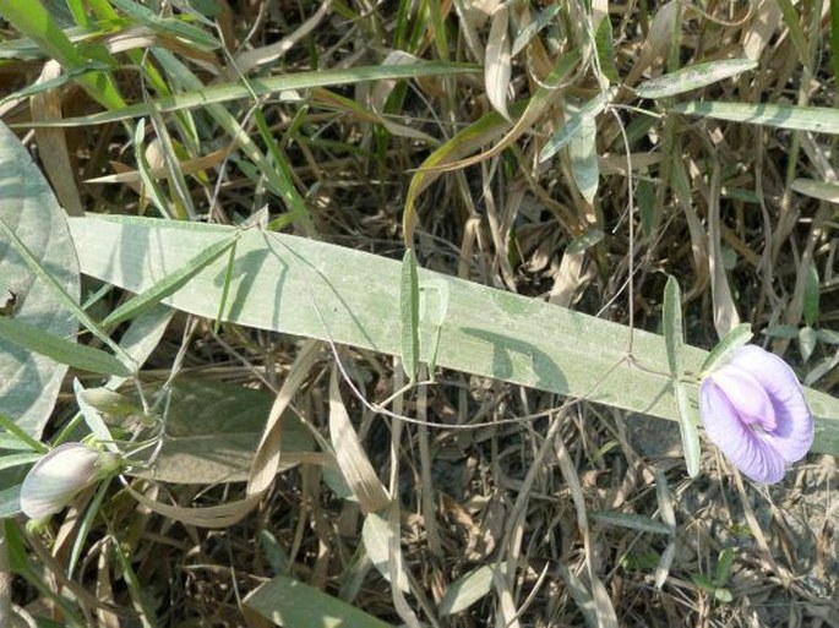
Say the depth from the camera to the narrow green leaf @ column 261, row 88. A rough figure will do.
51 centimeters
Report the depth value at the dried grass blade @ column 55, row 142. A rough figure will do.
54 centimeters
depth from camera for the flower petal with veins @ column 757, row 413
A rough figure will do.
42 centimeters
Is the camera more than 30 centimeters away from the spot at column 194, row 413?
Yes
